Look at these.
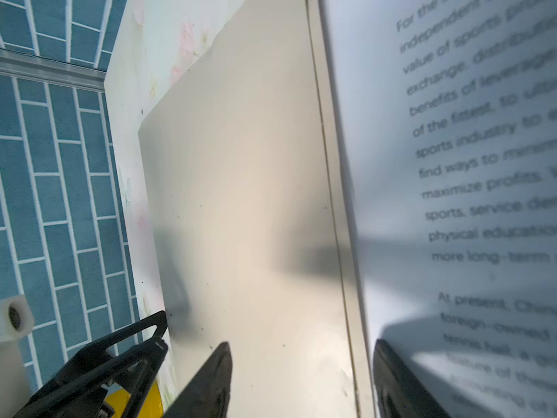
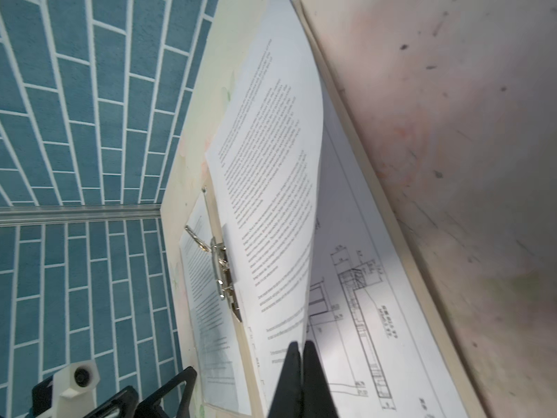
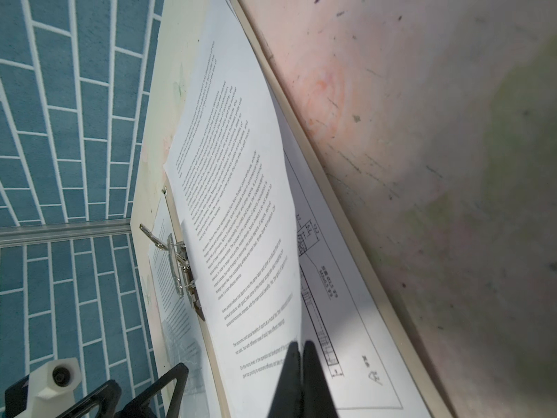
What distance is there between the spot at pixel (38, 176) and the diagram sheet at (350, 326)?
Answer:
approx 0.66 meters
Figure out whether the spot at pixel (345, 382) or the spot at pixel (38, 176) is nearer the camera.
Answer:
The spot at pixel (345, 382), it seems.
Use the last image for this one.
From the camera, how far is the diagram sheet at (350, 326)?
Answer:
Approximately 0.12 meters.
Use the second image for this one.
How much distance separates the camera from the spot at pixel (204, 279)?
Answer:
Depth: 0.40 meters.
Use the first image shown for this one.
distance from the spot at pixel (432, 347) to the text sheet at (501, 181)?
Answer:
That's roughly 0.05 meters.
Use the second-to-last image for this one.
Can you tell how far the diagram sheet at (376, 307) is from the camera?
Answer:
0.13 meters or so.
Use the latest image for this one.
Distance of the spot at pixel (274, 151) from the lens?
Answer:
Depth: 0.15 meters.
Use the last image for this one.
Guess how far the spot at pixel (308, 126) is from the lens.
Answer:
0.13 meters from the camera.
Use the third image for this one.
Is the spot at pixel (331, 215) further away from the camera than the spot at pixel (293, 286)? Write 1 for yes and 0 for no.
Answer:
0
